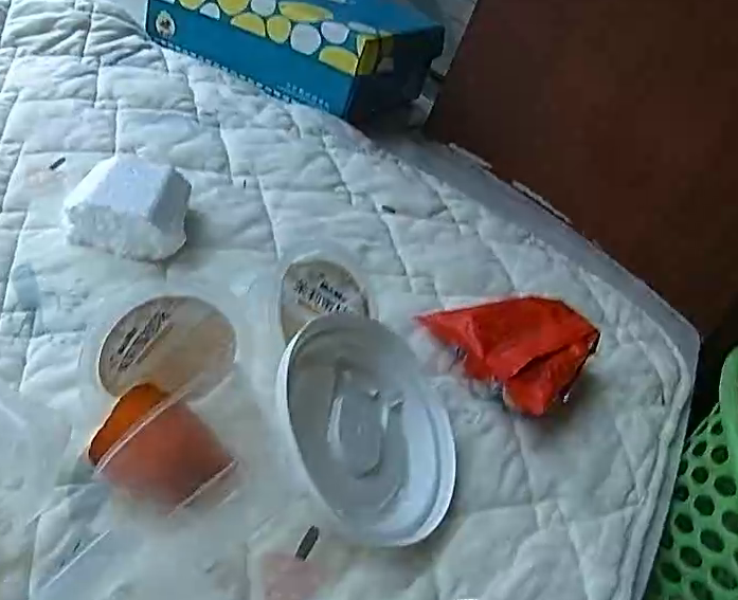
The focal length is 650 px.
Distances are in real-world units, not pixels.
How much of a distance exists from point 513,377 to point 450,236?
14.3 centimetres

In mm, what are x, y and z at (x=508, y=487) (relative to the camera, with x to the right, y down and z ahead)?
(68, 84, 294)

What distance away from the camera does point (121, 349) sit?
8.85 inches

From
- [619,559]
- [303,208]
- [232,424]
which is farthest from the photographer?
[303,208]

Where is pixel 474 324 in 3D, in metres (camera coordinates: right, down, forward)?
(0.056, 0.011, 0.344)

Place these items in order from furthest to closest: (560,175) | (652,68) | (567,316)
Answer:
(560,175) → (652,68) → (567,316)

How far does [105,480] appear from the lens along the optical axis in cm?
22.1

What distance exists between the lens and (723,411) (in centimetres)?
33.0

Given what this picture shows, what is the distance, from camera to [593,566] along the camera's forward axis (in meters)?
0.276

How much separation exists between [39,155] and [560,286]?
35.0 cm

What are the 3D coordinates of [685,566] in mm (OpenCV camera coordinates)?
(194, 138, 327)

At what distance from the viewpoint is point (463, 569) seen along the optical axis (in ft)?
0.824

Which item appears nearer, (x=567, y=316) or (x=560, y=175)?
(x=567, y=316)

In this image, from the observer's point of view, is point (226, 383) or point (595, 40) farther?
point (595, 40)

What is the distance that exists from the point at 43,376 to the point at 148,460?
0.069m

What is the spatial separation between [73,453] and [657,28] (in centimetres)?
48.0

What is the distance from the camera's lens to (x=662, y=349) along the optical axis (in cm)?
44.0

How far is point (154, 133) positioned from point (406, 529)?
0.998 feet

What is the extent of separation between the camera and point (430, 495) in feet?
0.881

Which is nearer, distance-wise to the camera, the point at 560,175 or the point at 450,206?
the point at 450,206

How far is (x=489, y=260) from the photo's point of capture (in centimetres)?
43.2

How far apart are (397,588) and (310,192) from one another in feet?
0.863

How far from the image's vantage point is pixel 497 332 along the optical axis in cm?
34.1
